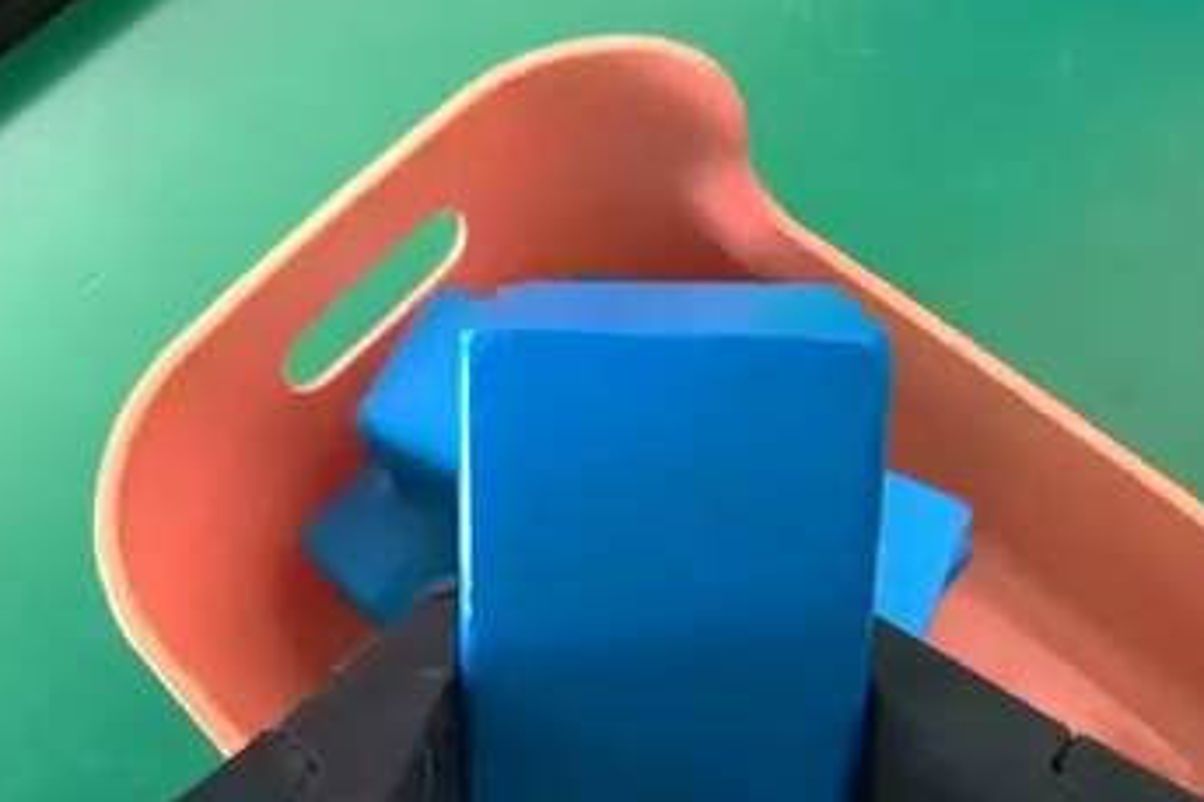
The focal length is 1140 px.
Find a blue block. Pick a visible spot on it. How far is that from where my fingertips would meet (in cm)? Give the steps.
Where the fingertips would meet: pixel (640, 637), depth: about 11.0 cm
Blue block: pixel (677, 404), depth: about 7.6 cm
Ahead = object depth - fingertip depth = 7.6 - 11.0 = -3.4 cm
Right of the fingertips: about -0.1 cm
Down from the fingertips: about -2.1 cm
Distance = sqrt(ahead^2 + right^2 + down^2) = sqrt((-3.4)^2 + (-0.1)^2 + (-2.1)^2) = 4.0 cm
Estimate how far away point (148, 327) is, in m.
0.21
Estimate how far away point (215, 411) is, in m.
0.14
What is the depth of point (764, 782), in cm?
8.2
